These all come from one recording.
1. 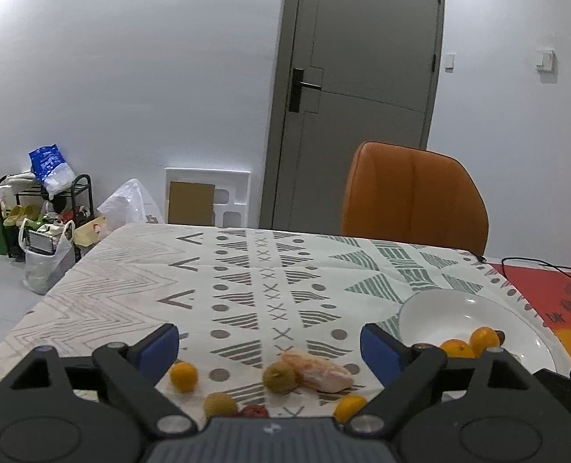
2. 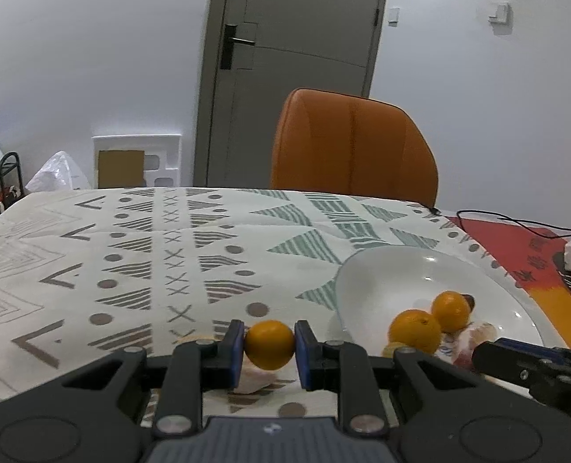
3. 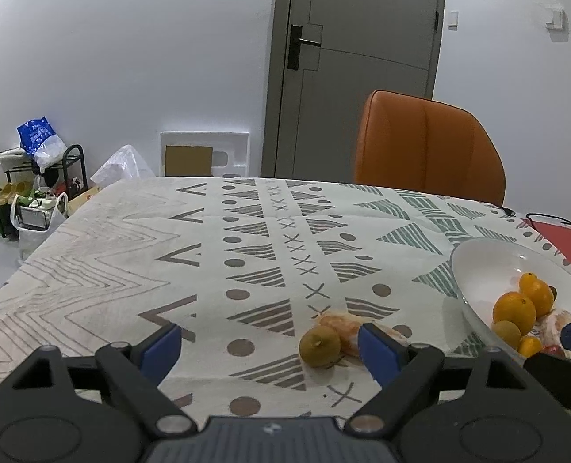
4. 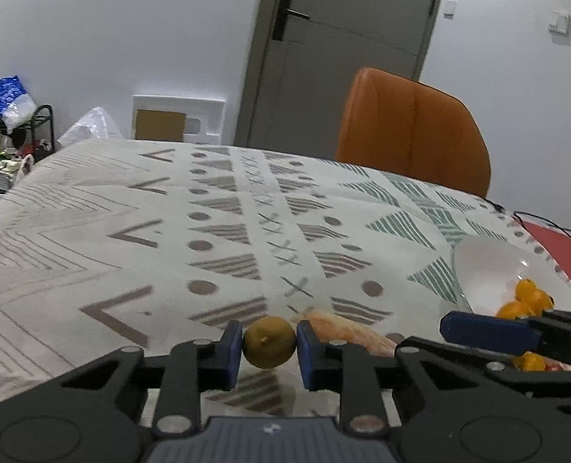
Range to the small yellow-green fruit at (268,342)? The camera is 12.7 centimeters from the small yellow-green fruit at (268,342).
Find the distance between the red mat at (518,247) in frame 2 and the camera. Its depth is about 51.6 centimeters.
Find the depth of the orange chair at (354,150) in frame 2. Roughly 80.8 centimeters from the viewpoint.
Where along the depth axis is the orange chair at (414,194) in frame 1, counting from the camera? It's 86.4 centimeters away.
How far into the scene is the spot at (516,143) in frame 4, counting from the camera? About 95.4 centimeters.
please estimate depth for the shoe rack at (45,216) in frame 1 It's about 144.6 centimeters away.
